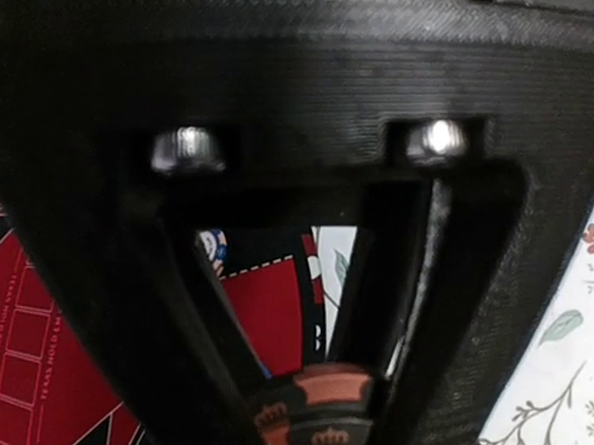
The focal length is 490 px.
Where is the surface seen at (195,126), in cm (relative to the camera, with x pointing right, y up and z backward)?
(-0.8, 0.7, -3.6)

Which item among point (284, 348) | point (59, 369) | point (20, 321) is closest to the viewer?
point (284, 348)

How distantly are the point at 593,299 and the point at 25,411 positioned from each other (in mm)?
391

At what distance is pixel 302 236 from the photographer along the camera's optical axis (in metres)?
0.302

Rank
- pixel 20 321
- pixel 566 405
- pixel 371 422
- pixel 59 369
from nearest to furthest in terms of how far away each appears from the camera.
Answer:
pixel 371 422 → pixel 566 405 → pixel 59 369 → pixel 20 321

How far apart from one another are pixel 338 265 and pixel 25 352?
0.833ft

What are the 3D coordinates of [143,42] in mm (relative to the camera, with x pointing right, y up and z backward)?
(-11, 13, -33)

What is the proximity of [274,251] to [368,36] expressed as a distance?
0.272 metres

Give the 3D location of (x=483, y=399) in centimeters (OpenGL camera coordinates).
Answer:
(2.2, -2.2, -5.3)

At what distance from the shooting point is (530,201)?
1.72 inches

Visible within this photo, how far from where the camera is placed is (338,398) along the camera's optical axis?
0.066 m

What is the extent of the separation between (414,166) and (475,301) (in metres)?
0.017

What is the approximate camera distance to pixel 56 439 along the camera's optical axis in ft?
0.976

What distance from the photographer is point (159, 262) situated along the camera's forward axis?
0.043m

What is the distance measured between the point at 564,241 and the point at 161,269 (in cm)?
4.1

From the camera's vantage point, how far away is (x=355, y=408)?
6.5 centimetres

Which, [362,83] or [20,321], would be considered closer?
[362,83]

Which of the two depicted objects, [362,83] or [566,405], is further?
[566,405]

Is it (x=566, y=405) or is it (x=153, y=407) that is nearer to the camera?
(x=153, y=407)

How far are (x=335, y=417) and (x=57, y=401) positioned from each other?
0.320 m

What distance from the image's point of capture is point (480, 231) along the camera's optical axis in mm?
47

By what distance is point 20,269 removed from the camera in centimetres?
37.0

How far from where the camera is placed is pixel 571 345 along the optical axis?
230 mm
